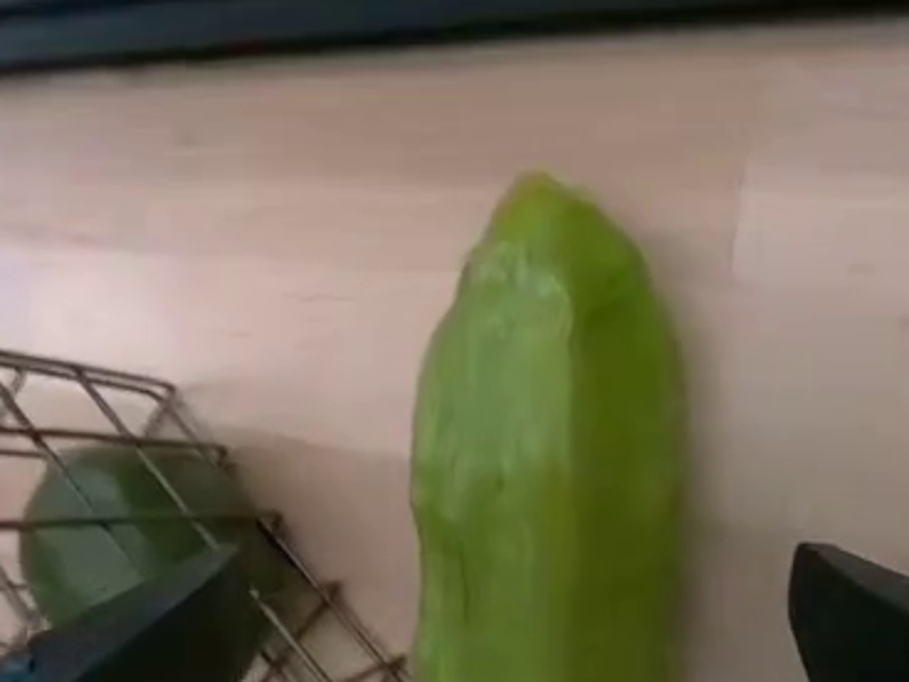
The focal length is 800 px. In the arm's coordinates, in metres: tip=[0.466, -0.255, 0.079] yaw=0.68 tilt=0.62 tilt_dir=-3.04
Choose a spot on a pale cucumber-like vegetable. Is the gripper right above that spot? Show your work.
Pale cucumber-like vegetable: at (547, 426)
Going straight down, the gripper lands at: (634, 541)
Error right in the image ≈ -0.013 m
Error up in the image ≈ 0.021 m
Image right, in the arm's axes = (cos(yaw), sin(yaw)) = (cos(0.68), sin(0.68)) = (0.778, 0.629)
Image up, in the arm's axes = (-sin(yaw), cos(yaw)) = (-0.629, 0.778)
Move = error right * image right + error up * image up = -0.013 * (0.778, 0.629) + 0.021 * (-0.629, 0.778) = (-0.023, 0.008) m
Target = tip + move = (0.466, -0.255) + (-0.023, 0.008) = (0.443, -0.247) m
Distance to move = sqrt((-0.023)^2 + 0.008^2) = 0.024 m
Lined up (within 0.02 m)? 0.024 >= 0.02, so no
